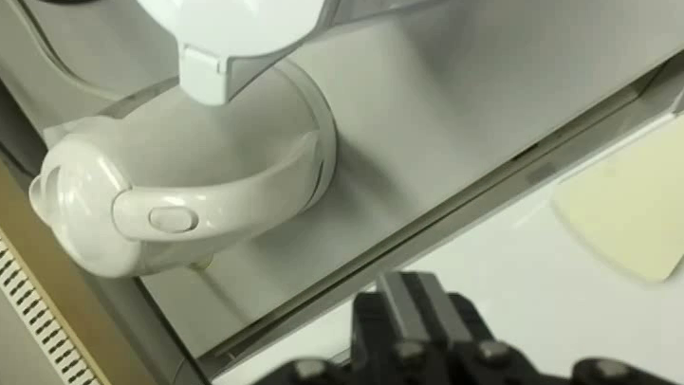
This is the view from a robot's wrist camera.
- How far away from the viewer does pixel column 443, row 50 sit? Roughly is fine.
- 603mm
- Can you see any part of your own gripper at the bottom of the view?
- Yes, its dark fingers
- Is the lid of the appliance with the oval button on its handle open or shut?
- Its lid appears to be shut.
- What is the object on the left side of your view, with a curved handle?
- A white electric kettle
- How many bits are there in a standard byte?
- Eight bits
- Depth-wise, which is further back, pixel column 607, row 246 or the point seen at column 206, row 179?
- the point seen at column 206, row 179
